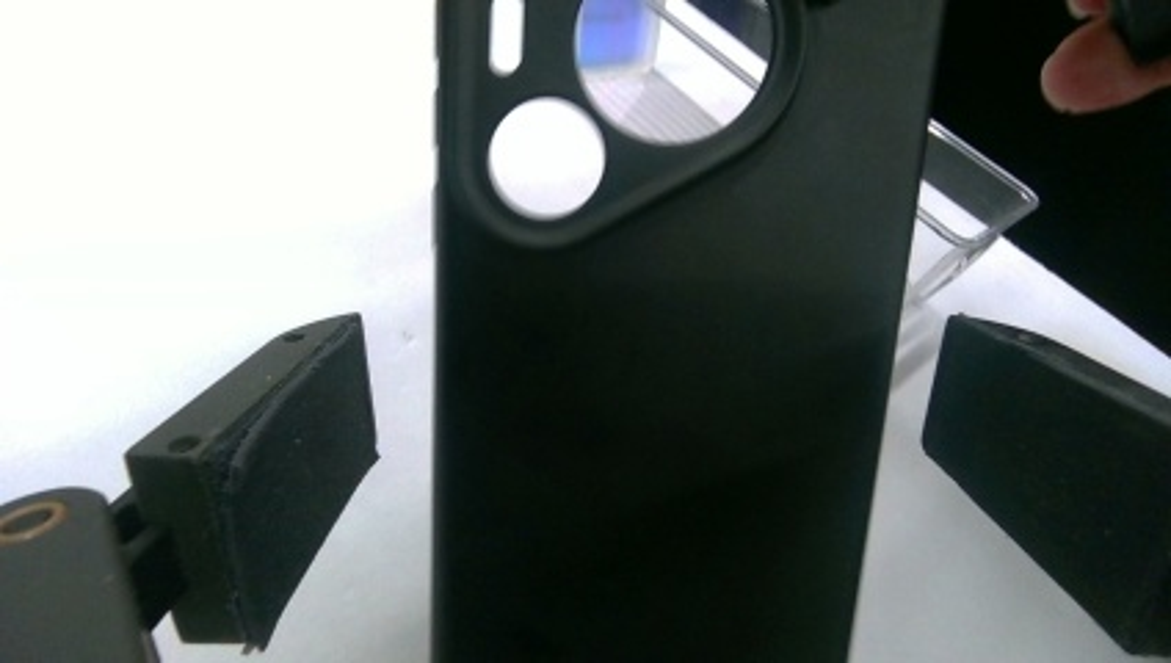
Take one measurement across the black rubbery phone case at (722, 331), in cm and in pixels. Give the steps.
Actual size ≈ 7.4 cm
Endpoints: (438, 329), (897, 333)
Apparent size = √((897 - 438)² + (333 - 329)²) = 459 px
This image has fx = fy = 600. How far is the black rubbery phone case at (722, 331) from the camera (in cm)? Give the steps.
Distance = focal length × actual size / apparent size = 600 × 7.4 / 459 = 9.7 cm
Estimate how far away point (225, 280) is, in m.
0.20
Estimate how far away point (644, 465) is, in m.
0.10
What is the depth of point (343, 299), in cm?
21.1
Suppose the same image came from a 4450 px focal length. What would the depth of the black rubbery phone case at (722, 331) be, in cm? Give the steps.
Distance = focal length × actual size / apparent size = 4450 × 7.4 / 459 = 71.7 cm
